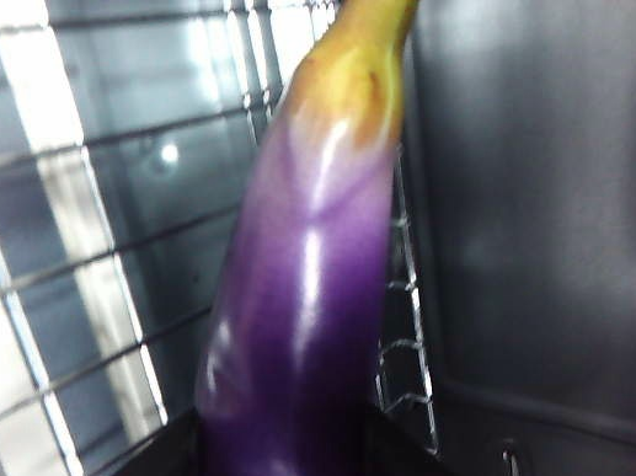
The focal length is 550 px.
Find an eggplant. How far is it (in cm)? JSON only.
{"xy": [298, 369], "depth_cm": 9.7}
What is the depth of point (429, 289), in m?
0.268
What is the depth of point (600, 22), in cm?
19.9
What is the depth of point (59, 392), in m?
0.198
